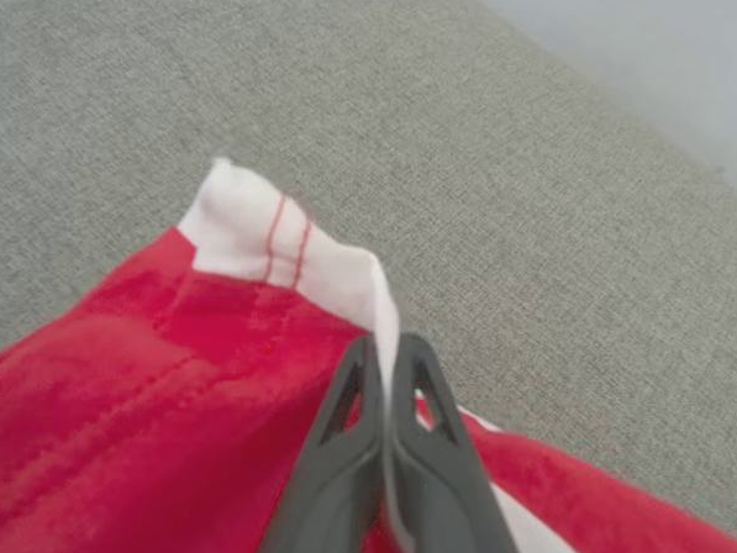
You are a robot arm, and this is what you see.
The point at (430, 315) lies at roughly 17.5 centimeters from the camera.
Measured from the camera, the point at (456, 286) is 18.3 centimeters away.
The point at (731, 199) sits 23.8 centimeters from the camera.
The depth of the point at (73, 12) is 22.4 centimeters.
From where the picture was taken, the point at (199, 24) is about 23.2 centimeters away.
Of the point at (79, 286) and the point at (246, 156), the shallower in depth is the point at (79, 286).
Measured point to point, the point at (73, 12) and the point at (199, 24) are 4.2 centimeters apart.
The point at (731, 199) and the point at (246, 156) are 18.9 centimeters apart.
